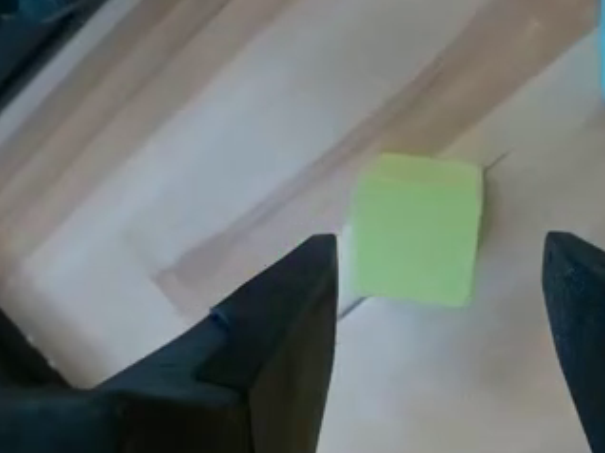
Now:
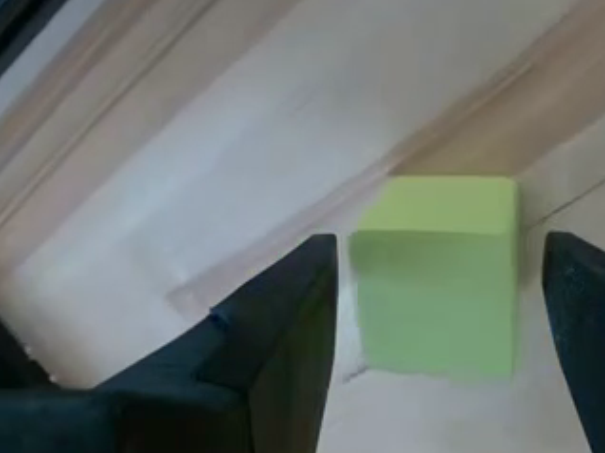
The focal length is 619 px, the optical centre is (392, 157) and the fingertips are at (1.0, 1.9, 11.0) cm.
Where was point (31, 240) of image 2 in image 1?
[35, 239]
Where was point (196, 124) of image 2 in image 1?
[185, 127]
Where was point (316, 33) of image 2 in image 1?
[284, 47]
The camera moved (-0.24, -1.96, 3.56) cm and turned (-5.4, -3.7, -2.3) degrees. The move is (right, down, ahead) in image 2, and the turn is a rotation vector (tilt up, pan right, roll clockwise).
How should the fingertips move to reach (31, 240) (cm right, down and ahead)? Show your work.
Same point in image 1: (35, 239)
Lens distortion: small
Without the rotation = (35, 239) rotated by (5.4, 3.7, 2.3) degrees = (87, 165)
Disparity in y = 165 - 240 = -75 px
Pixels from centre = 165 - 157 = 8 px
Depth = (focal length · move down - pixels from centre · move ahead) / disparity = (619 · (-1.96) - 8 · 3.56) / (-75) = (-1213.24 - 28.48) / (-75) = -1241.72 / (-75) = 16.6 cm
Right of the camera = (x - centre x) · depth / focal length = (31 - 392) · 16.6 / 619 = -9.7 cm
Down from the camera = (y - centre y) · depth / focal length = (240 - 157) · 16.6 / 619 = 2.2 cm
Offset = (right, down, depth) - fingertips = (-9.7, 2.2, 16.6) - (1.0, 1.9, 11.0) = (-10.7, 0.3, 5.6) cm
If I closed now, would that point be between the fingertips? no
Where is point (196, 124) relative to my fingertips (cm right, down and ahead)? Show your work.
Same point in image 1: (185, 127)
Lens distortion: small
Without the rotation = (185, 127) rotated by (5.4, 3.7, 2.3) degrees = (229, 62)
Disparity in y = 62 - 124 = -62 px
Pixels from centre = 62 - 157 = -95 px
Depth = (focal length · move down - pixels from centre · move ahead) / disparity = (619 · (-1.96) - (-95) · 3.56) / (-62) = (-1213.24 - (-338.2)) / (-62) = -875.04 / (-62) = 14.1 cm
Right of the camera = (x - centre x) · depth / focal length = (196 - 392) · 14.1 / 619 = -4.5 cm
Down from the camera = (y - centre y) · depth / focal length = (124 - 157) · 14.1 / 619 = -0.8 cm
Offset = (right, down, depth) - fingertips = (-4.5, -0.8, 14.1) - (1.0, 1.9, 11.0) = (-5.5, -2.7, 3.1) cm
If I closed now, would that point be between the fingertips? no
